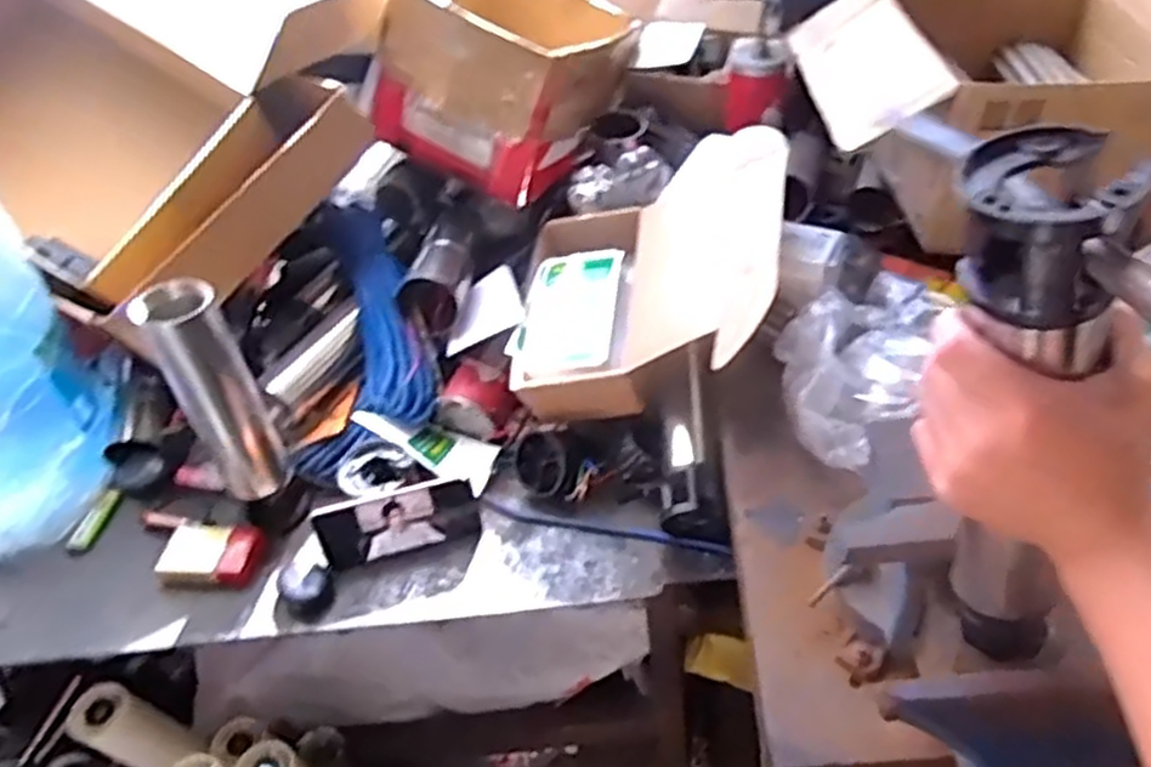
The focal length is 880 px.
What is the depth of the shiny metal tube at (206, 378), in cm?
86.7
